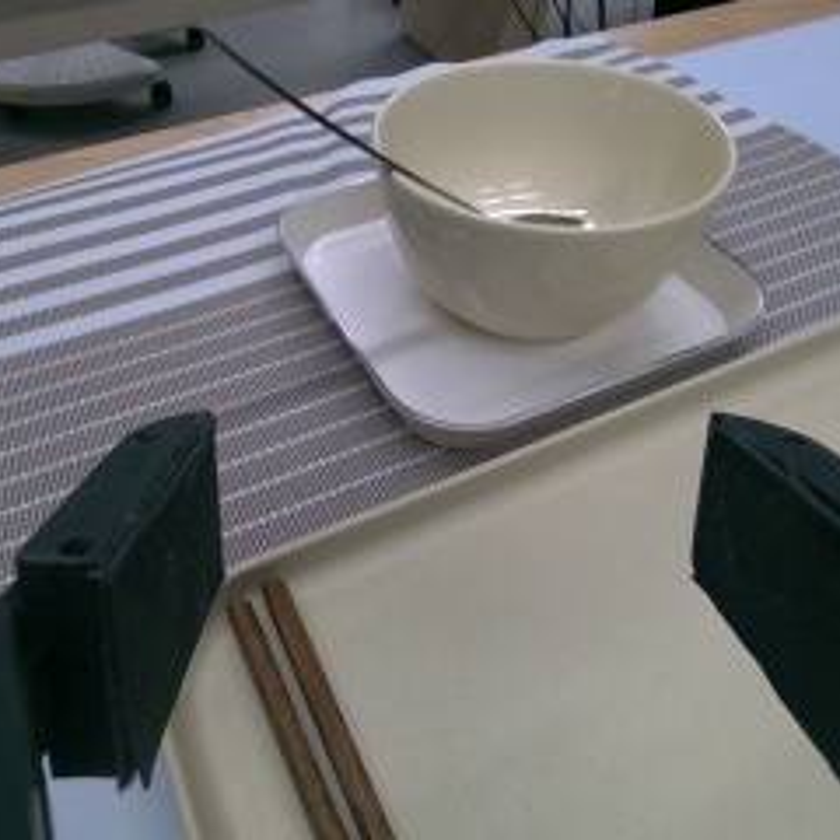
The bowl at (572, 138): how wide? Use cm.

9.9 centimeters

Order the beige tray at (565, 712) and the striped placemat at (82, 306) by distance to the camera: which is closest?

the beige tray

